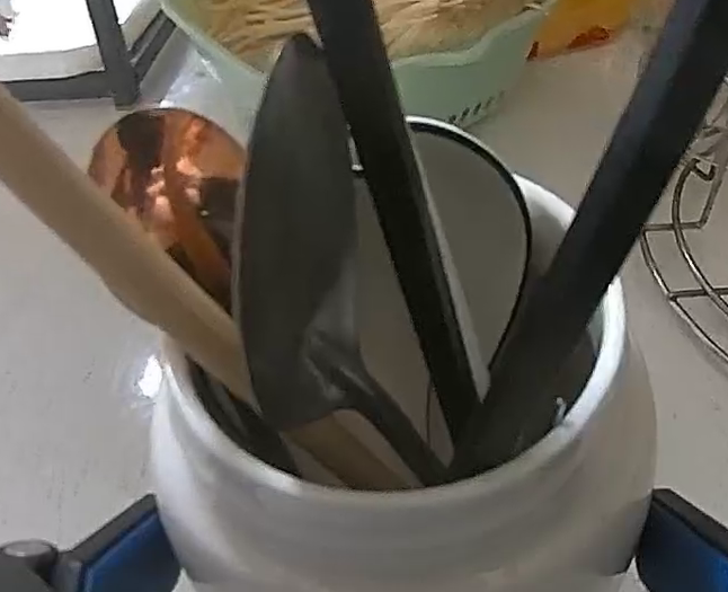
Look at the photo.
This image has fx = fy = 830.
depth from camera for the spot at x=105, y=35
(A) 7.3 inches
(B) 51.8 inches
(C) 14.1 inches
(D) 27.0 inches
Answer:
(C) 14.1 inches
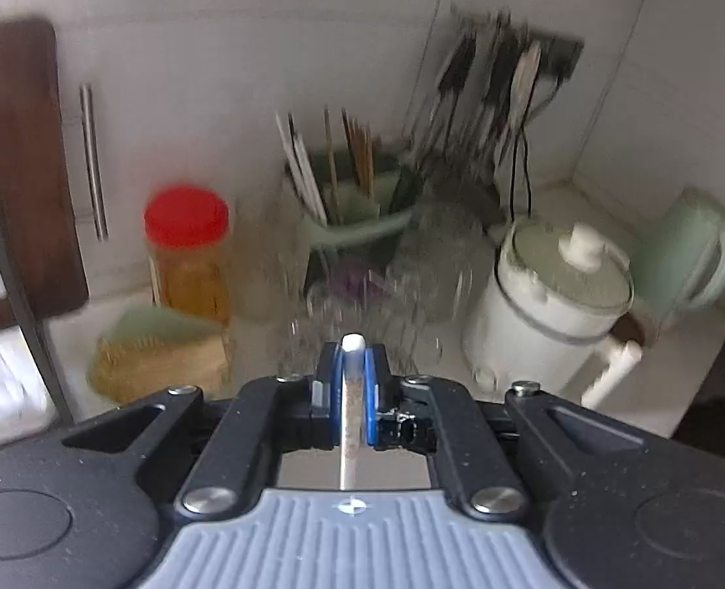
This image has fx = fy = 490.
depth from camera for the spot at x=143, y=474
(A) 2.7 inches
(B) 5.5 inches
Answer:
(A) 2.7 inches
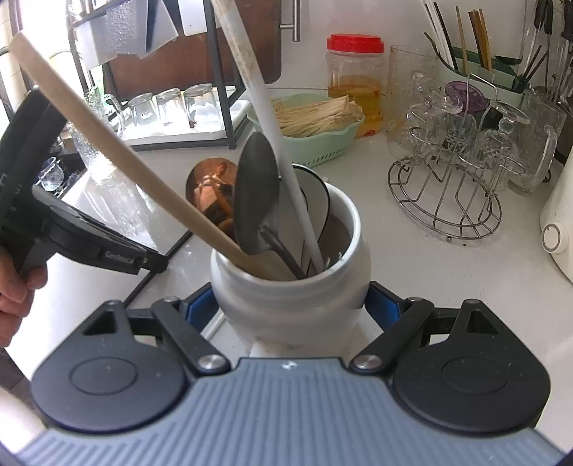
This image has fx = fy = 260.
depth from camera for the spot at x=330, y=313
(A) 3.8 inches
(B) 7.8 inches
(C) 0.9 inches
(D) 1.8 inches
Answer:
(A) 3.8 inches
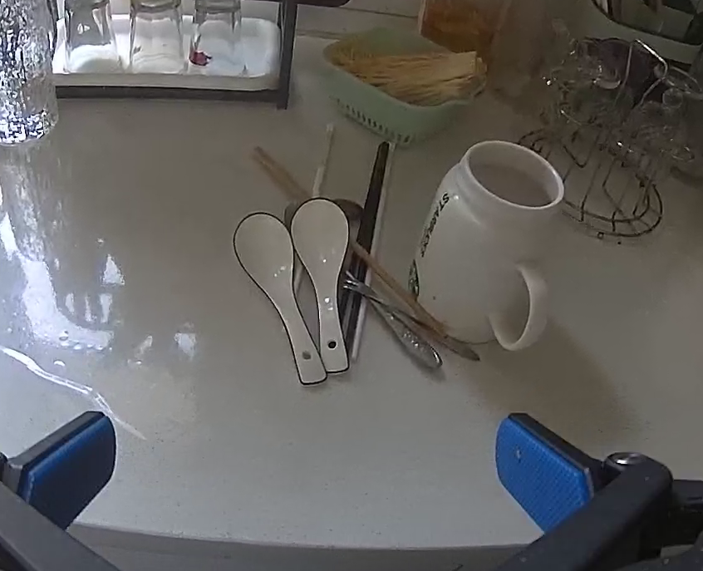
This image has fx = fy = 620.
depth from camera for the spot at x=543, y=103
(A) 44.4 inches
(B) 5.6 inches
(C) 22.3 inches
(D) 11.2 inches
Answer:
(C) 22.3 inches
